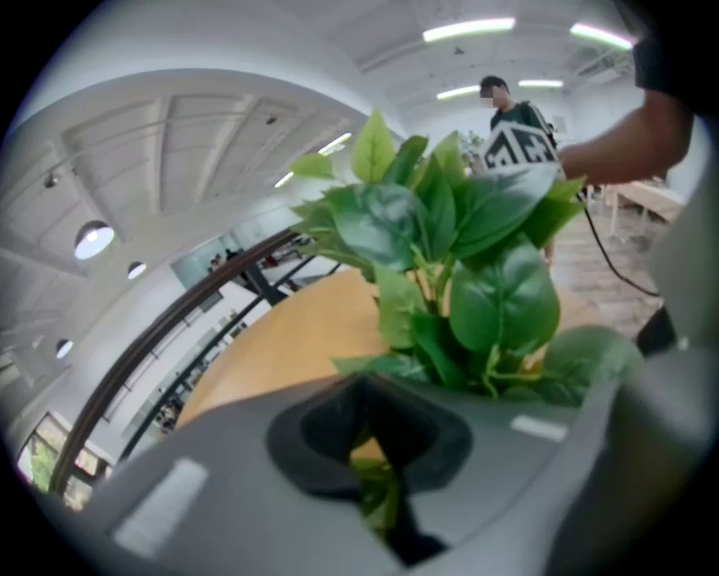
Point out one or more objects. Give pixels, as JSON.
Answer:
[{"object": "green leaf", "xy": [378, 495]}]

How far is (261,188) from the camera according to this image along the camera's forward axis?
13.561 feet

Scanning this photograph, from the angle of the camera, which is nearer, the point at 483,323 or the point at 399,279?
the point at 483,323

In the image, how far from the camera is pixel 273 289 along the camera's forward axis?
808 mm

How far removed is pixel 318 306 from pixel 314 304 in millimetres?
31

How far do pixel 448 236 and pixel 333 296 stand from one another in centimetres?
47.0

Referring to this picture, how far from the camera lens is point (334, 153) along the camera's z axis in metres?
3.740

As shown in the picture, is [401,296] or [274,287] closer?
[401,296]

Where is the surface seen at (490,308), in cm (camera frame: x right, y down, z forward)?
(6.1, 0.9, 6.8)

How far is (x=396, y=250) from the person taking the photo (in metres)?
0.111

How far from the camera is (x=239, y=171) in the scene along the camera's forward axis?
3.077 meters

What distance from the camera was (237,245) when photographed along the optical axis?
4096 millimetres

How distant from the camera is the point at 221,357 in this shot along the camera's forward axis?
0.453 meters

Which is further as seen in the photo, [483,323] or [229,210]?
[229,210]

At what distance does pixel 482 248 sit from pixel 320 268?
3752 mm

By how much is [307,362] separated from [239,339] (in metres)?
0.371

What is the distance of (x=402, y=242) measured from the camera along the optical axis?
105 mm

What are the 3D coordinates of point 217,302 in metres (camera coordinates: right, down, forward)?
(-3.516, 0.307, 3.402)
